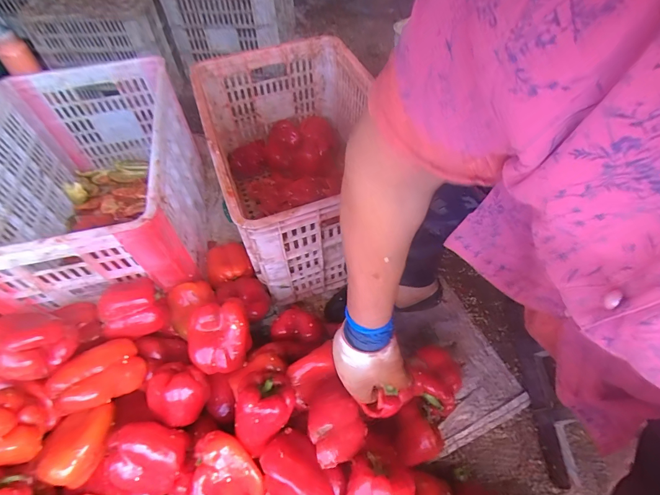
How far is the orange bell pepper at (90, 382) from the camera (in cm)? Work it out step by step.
Endpoints: (50, 398), (143, 358)
Physical span ≈ 15.2 cm
Span in pixels = √((143 - 50)² + (398 - 358)²) = 101 px
Focal length ≈ 360 px
Depth = focal length × physical span / span in pixels = 360 × 15.2 / 101 = 54.2 cm
